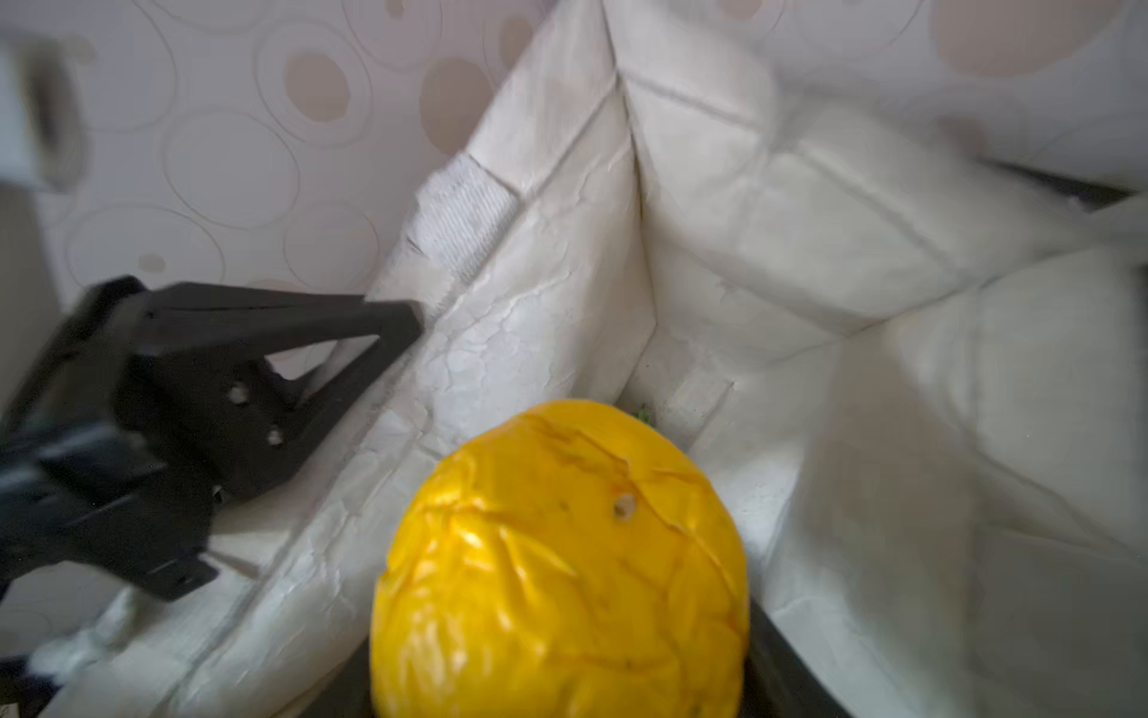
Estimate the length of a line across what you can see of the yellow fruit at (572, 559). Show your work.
Physical size ≈ 5.9 cm
Edge pixels: (388, 559), (744, 559)
Size in the image = 744 - 388 = 356 px
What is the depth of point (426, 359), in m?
0.18
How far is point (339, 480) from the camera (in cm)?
17.1
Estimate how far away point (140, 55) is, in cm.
31.7
